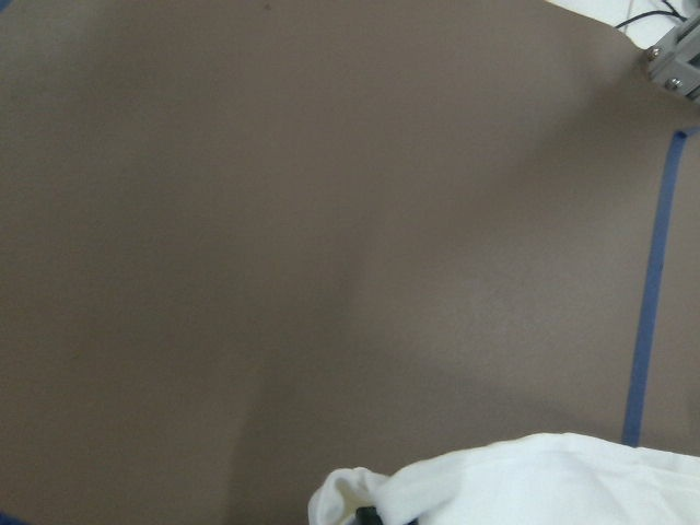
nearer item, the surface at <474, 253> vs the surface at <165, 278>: surface at <165, 278>
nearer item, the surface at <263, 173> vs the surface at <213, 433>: surface at <213, 433>
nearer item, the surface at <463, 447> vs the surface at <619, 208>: surface at <463, 447>
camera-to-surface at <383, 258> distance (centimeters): 26.6
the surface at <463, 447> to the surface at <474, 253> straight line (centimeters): 10.2
